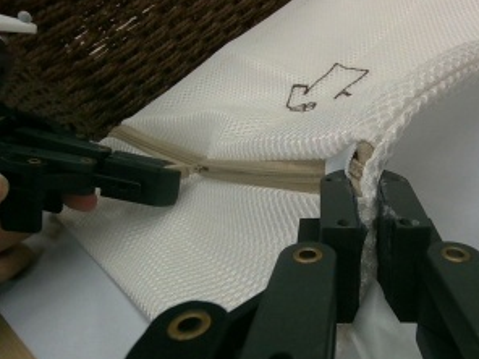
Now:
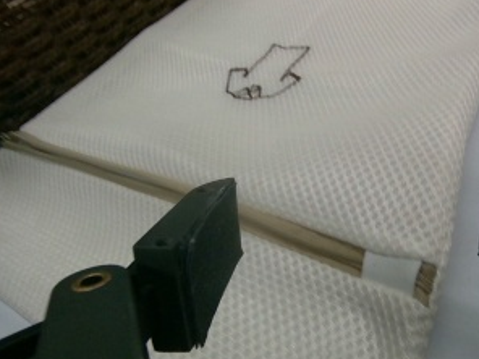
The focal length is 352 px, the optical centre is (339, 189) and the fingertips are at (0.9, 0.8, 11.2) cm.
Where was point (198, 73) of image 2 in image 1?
[265, 86]
